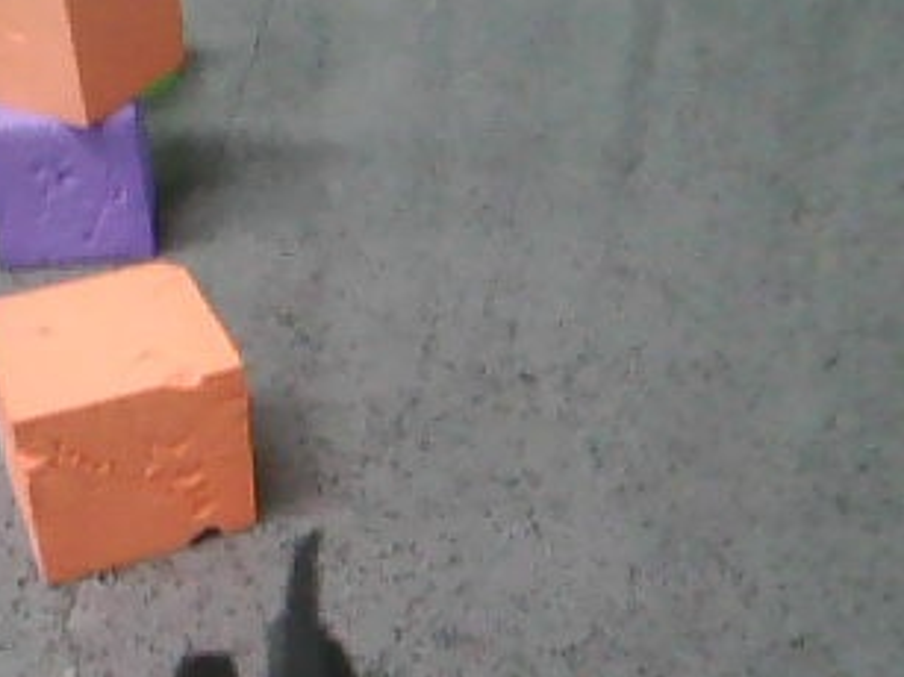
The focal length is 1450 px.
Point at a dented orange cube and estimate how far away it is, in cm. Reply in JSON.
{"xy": [113, 369], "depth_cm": 38.0}
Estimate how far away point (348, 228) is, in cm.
54.3
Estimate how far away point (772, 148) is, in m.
0.568
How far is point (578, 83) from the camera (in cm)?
62.7
